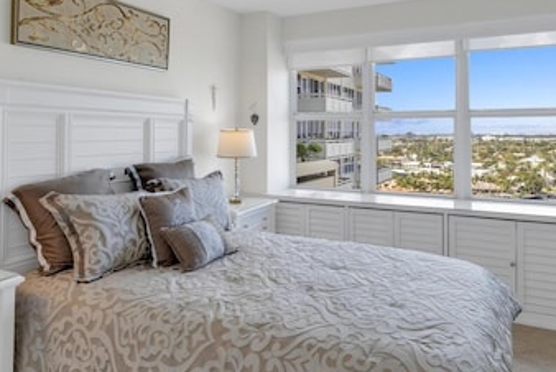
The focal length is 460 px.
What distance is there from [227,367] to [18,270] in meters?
1.44

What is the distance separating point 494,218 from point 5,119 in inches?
129

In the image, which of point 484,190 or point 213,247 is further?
point 484,190

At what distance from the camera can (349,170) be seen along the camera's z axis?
467 centimetres

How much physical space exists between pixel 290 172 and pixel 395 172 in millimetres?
1095

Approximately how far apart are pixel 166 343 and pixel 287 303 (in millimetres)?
472

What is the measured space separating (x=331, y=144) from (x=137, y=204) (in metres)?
2.67

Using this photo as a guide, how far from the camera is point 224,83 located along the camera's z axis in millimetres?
4225

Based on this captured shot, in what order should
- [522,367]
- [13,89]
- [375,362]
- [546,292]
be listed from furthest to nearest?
[546,292], [522,367], [13,89], [375,362]

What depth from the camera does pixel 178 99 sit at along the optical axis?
11.6 ft

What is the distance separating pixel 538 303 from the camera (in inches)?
135

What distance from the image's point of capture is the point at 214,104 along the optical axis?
4097 mm

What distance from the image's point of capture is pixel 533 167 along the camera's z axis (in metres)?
3.87

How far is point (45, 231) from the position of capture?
2.29 m

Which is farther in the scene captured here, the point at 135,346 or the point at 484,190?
the point at 484,190

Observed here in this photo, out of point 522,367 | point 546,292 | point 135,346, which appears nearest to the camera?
point 135,346

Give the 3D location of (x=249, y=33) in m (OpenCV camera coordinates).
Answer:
(-0.28, -1.51, 4.37)

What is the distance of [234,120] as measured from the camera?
14.6ft

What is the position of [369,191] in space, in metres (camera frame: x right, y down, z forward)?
(0.90, 0.03, 4.56)

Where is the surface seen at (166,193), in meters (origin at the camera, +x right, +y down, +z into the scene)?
(-0.62, 0.03, 2.55)

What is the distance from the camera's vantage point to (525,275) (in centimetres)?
345

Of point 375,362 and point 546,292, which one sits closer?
point 375,362

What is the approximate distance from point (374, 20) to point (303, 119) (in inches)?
48.2
